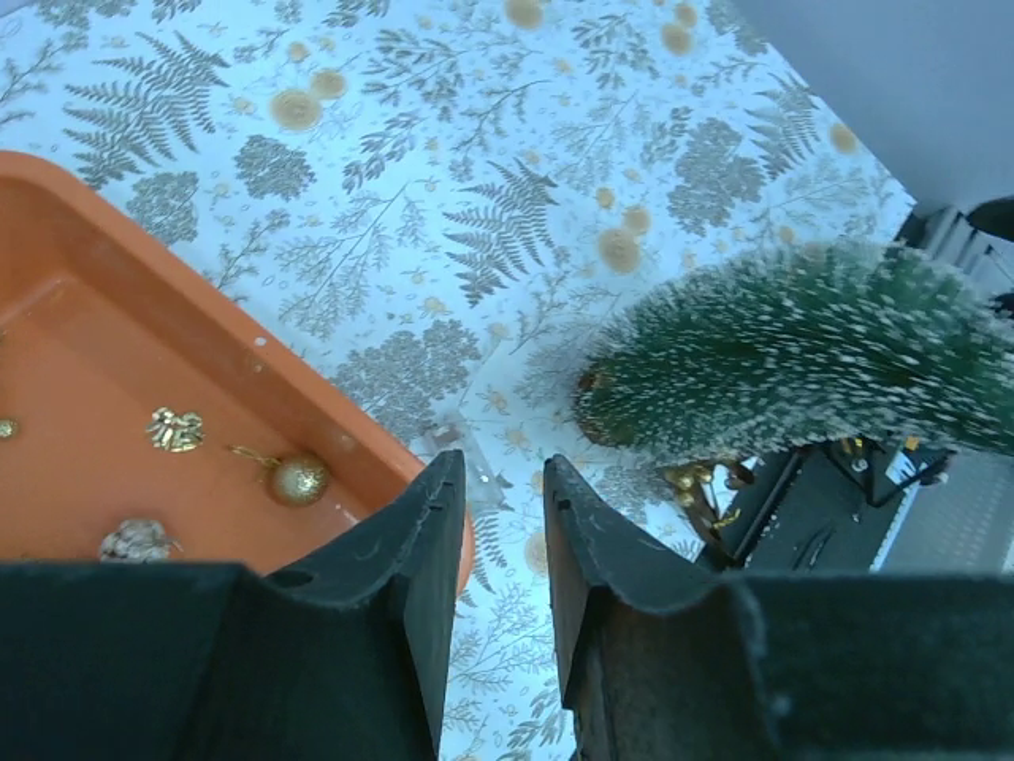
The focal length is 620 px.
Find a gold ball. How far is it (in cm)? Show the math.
Location: (301, 479)
Edges: (270, 480), (328, 480)
Size in pixels = 328 - 270 = 58 px
Actual size ≈ 4.0 cm
Depth = focal length · actual size / size in pixels = 620 · 4.0 / 58 = 42.8 cm
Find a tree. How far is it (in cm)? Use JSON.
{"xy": [797, 344], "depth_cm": 23.9}
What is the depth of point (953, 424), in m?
0.200
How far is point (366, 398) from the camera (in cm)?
48.7
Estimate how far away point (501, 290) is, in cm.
54.5
